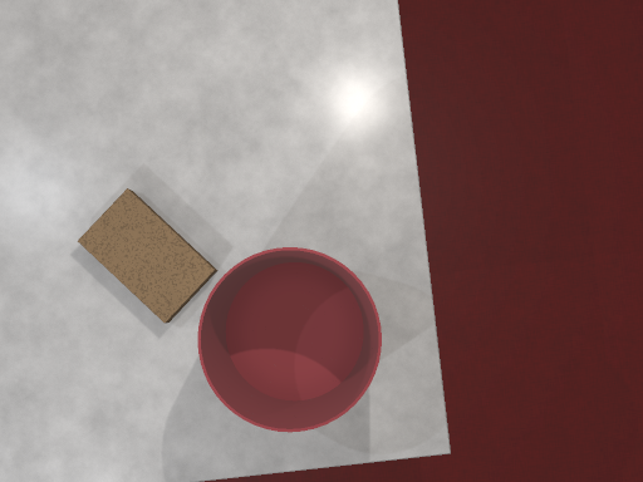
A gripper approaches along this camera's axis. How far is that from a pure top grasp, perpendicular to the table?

approx. 3°

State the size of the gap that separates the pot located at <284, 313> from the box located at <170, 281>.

approx. 3.9 cm

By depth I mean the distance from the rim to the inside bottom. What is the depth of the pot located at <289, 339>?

approx. 20.6 cm

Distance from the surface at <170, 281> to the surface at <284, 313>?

approx. 18.2 cm

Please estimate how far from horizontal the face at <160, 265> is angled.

approx. 0°

